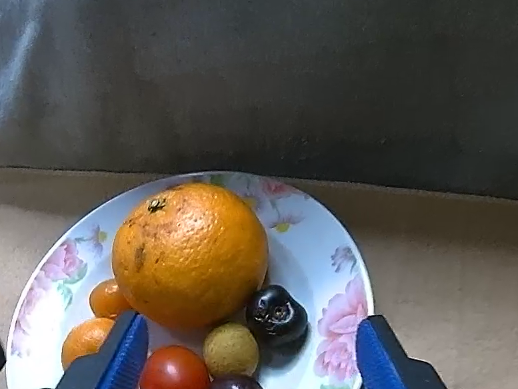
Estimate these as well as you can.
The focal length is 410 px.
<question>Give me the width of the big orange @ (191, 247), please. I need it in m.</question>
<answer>I'd say 0.068 m.</answer>
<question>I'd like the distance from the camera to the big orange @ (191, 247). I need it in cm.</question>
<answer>Roughly 16.3 cm.</answer>
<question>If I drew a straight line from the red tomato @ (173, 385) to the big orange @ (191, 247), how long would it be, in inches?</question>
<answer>I get 2.2 in.</answer>
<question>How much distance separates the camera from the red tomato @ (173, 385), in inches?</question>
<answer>Its depth is about 6.0 in.</answer>
